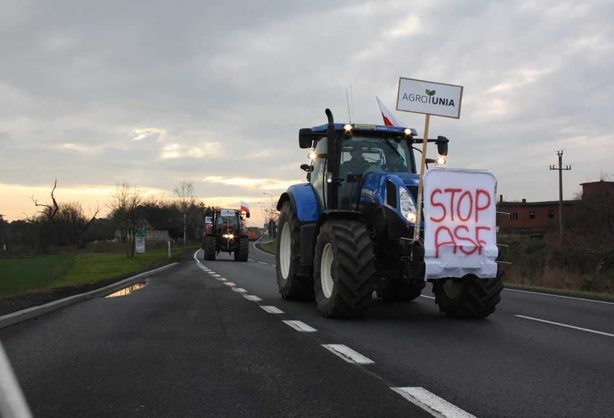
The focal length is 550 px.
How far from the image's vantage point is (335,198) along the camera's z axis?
8703 millimetres

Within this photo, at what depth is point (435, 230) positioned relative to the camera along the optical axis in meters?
7.03

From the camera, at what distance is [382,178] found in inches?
311

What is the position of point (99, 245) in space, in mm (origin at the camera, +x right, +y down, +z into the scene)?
(-27156, 4780, 72250)

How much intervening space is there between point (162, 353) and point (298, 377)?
1.68 meters

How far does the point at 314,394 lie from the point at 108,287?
10444 mm

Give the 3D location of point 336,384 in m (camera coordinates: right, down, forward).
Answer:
(0.23, 1.37, 4.33)

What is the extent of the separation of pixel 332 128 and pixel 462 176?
204 centimetres

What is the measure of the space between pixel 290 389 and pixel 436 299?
4699 mm

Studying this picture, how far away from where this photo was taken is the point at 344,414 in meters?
3.59

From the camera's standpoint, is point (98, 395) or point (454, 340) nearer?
point (98, 395)

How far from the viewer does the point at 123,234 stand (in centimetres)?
4747

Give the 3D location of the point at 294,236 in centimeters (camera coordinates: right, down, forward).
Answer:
(-21, 47, 945)

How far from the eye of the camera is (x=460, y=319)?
797 cm

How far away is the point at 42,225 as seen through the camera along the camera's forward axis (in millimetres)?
74688

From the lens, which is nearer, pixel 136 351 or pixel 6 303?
pixel 136 351

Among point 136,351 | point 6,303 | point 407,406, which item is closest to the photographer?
point 407,406

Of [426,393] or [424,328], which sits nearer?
[426,393]

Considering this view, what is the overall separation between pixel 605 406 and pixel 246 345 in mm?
3412

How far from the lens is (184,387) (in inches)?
168

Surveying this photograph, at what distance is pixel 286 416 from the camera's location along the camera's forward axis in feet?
11.7

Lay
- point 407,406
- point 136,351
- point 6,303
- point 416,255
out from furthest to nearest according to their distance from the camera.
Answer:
1. point 6,303
2. point 416,255
3. point 136,351
4. point 407,406

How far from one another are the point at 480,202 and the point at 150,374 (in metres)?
4.73
